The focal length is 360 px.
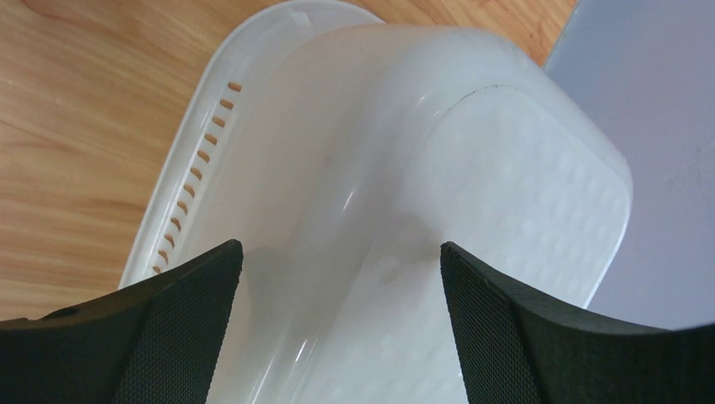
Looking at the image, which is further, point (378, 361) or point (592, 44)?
point (592, 44)

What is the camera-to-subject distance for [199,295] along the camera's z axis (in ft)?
0.36

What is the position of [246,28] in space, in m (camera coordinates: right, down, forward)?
(-0.066, -0.105, 0.220)

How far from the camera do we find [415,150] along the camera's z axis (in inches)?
4.88

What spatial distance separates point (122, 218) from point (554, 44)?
40.5 centimetres

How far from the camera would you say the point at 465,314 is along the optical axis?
11.3 centimetres

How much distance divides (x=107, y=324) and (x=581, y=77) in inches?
18.57

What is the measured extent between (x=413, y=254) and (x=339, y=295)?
0.03m

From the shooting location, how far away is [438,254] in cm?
14.8

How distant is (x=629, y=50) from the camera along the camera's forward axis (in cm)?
36.7

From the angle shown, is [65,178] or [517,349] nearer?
[517,349]

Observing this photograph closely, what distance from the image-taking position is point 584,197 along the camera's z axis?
0.620ft

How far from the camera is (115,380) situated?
7.1cm

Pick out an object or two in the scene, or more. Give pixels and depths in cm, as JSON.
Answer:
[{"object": "white tub", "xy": [472, 194], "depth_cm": 14.7}]

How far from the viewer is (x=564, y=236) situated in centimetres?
19.1

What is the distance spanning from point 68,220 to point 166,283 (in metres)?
0.16

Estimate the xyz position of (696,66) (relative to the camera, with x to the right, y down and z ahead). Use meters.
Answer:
(0.304, -0.119, 0.320)

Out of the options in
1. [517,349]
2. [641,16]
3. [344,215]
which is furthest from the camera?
[641,16]
